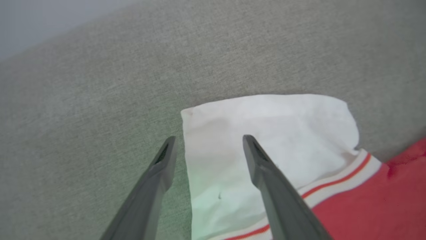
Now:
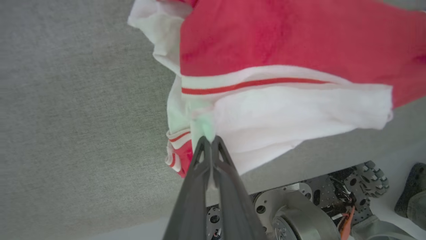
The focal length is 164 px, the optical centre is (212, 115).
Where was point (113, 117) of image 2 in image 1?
out of view
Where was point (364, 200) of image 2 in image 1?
out of view
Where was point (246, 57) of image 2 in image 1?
out of view
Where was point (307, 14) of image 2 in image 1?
out of view
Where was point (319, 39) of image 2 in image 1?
out of view
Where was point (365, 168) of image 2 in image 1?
out of view
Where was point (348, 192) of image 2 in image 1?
out of view
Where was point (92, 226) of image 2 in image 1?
out of view
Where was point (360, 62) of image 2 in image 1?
out of view
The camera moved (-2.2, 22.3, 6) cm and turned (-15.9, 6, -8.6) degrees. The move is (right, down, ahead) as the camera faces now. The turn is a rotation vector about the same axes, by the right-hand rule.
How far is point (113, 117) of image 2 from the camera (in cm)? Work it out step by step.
Match in image 1: out of view, so can't triangulate
Depth: about 15.0 cm
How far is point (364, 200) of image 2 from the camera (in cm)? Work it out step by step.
Match in image 1: out of view, so can't triangulate
Depth: about 49.0 cm
